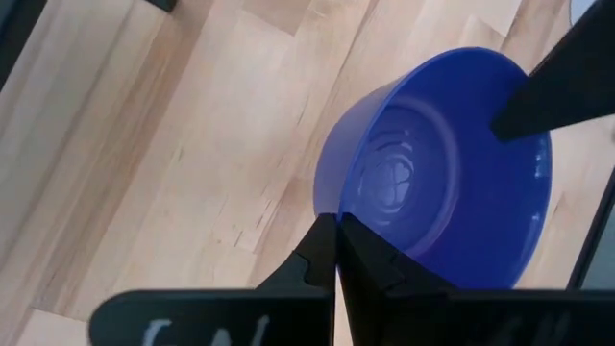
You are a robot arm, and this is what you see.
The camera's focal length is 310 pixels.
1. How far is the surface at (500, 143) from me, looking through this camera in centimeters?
15.7
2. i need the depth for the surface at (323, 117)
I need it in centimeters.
26.8
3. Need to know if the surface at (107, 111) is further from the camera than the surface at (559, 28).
no
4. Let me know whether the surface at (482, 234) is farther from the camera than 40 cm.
no
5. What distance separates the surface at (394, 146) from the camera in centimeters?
15.4
